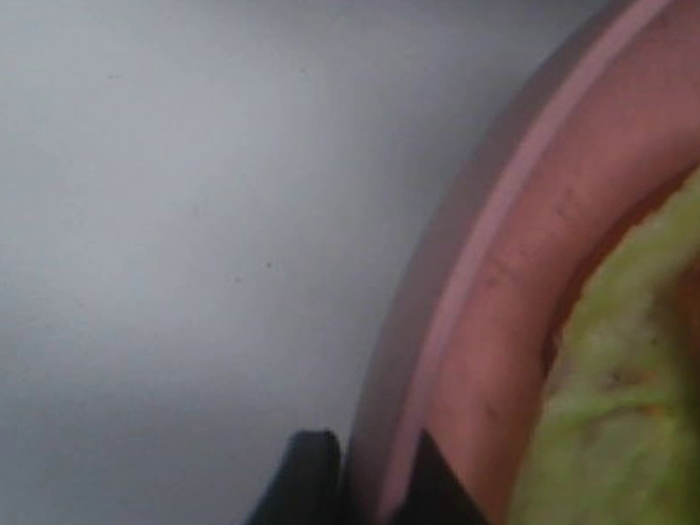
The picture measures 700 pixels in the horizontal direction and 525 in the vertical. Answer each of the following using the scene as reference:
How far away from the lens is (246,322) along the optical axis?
0.235m

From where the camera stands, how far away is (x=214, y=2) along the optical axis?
8.49 inches

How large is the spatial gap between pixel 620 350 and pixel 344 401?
0.130 metres

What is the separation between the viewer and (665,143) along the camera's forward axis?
0.461 feet

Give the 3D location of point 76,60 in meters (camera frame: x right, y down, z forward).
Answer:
(-0.064, -0.047, 0.205)

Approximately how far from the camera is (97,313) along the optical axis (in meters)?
0.219

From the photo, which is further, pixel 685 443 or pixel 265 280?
pixel 265 280

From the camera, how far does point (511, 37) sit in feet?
0.825

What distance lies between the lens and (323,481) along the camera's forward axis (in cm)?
9.9

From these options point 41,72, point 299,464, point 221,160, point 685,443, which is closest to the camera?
point 299,464

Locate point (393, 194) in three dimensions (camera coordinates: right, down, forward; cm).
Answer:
(1.2, -1.9, 24.6)

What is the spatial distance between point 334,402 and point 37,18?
4.99 inches

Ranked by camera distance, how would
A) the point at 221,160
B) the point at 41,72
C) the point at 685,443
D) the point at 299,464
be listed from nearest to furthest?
the point at 299,464, the point at 685,443, the point at 41,72, the point at 221,160

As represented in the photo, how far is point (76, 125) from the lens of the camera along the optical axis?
20.8cm

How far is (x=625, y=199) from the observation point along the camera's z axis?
140 millimetres

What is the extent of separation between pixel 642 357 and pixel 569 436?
0.054 ft

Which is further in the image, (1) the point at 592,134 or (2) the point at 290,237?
(2) the point at 290,237

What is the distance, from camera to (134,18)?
0.209 metres

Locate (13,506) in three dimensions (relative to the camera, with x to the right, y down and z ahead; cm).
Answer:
(-8.4, 6.1, 21.9)

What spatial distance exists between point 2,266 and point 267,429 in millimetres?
83

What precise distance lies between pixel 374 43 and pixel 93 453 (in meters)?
0.130

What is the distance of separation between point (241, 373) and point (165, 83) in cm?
7.9
